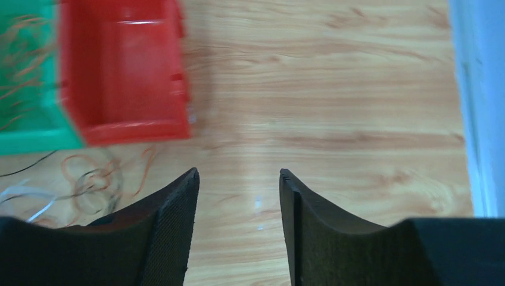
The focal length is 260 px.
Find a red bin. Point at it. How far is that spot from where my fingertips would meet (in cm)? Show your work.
Where the fingertips would meet: pixel (239, 175), depth ≈ 14.9 cm
Red bin: pixel (125, 95), depth ≈ 32.9 cm
Forward = object depth - fingertip depth = 32.9 - 14.9 = 18.0 cm
Right of the fingertips ≈ -15.5 cm
Down from the fingertips ≈ -7.9 cm
Distance = √(forward² + right² + down²) = √(18.0² + (-15.5)² + (-7.9)²) = 25.0 cm
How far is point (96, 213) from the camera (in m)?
0.311
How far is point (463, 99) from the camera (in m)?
0.372
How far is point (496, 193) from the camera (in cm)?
38.7
